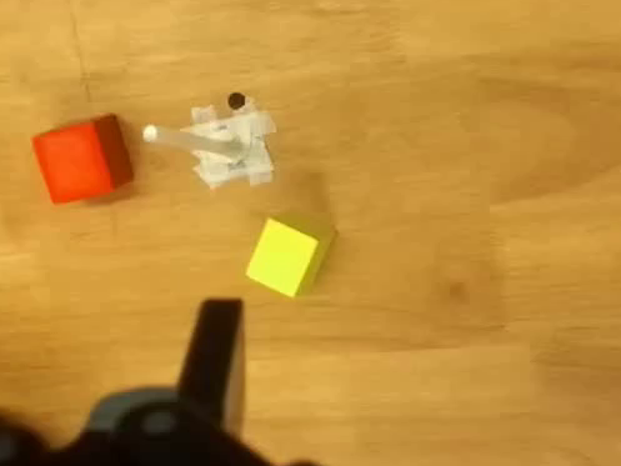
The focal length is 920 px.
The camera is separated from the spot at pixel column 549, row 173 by 46 cm.
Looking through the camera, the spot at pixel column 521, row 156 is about 46 cm away.
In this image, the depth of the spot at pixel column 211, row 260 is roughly 50 cm.
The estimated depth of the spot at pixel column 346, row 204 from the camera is 48 cm.
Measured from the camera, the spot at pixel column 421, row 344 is 49 cm away.
